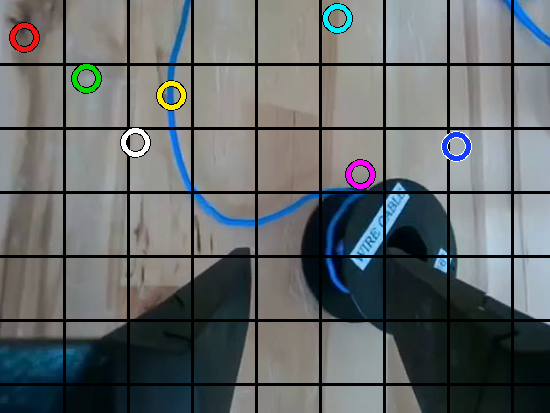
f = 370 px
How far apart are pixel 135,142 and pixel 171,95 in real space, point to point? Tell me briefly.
Pixel 135,142 and pixel 171,95 sit about 2.4 cm from each other.
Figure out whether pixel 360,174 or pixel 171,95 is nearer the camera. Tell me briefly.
Of pixel 171,95 and pixel 360,174, the one in front from the camera's view is pixel 171,95.
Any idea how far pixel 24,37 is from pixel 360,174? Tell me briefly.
Between pixel 24,37 and pixel 360,174, the distance is 14.5 cm.
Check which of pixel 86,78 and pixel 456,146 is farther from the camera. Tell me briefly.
Between pixel 456,146 and pixel 86,78, the one that lies farther from the camera is pixel 456,146.
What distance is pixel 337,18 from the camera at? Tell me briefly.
The z-distance from the camera to pixel 337,18 is 18.7 cm.
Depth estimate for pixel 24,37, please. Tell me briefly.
The depth of pixel 24,37 is 12.3 cm.
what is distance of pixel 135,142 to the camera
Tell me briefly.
From the lens, pixel 135,142 is about 13.6 cm away.
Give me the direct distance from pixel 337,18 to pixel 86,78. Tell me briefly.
The distance separating pixel 337,18 and pixel 86,78 is roughly 12.5 cm.
